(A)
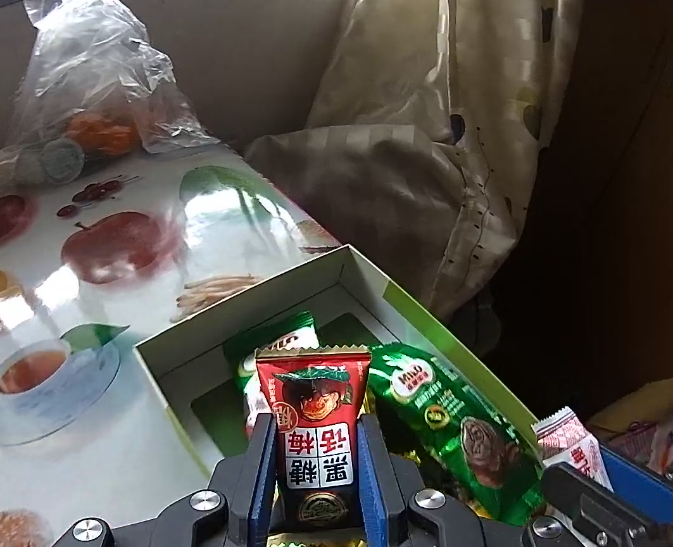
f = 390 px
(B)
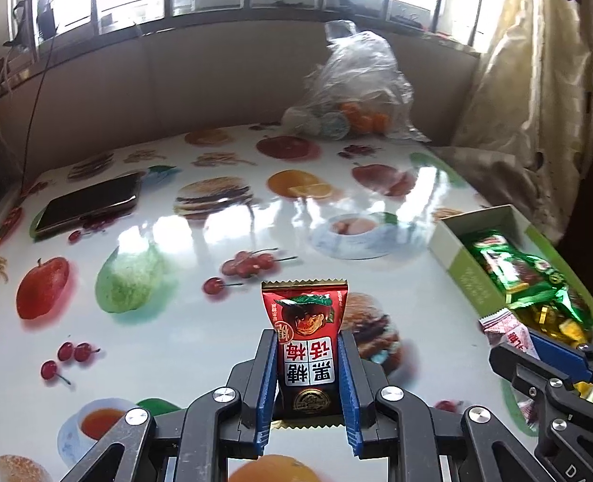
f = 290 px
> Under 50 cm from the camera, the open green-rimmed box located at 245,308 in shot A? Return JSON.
{"answer": true}
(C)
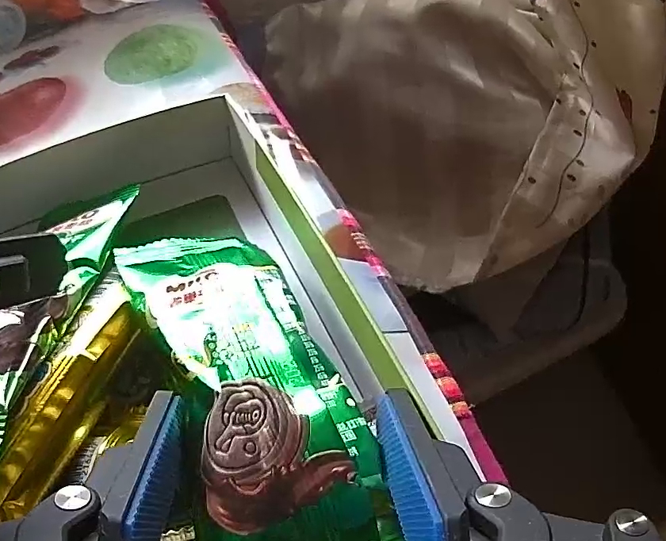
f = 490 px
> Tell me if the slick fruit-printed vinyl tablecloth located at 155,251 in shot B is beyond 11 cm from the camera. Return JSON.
{"answer": true}
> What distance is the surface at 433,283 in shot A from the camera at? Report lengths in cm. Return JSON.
{"answer_cm": 54.4}
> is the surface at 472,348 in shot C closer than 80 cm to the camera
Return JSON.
{"answer": true}
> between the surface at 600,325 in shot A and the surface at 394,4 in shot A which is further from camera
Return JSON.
{"answer": "surface at 600,325 in shot A"}
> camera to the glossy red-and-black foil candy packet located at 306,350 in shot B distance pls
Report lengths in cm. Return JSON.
{"answer_cm": 11.0}
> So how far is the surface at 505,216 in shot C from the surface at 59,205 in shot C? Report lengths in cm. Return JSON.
{"answer_cm": 37.1}
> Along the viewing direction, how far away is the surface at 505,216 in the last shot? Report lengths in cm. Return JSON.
{"answer_cm": 43.1}
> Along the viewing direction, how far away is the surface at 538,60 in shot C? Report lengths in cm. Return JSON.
{"answer_cm": 41.4}
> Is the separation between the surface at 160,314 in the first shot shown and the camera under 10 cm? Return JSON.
{"answer": false}
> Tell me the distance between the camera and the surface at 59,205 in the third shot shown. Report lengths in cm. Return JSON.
{"answer_cm": 19.0}
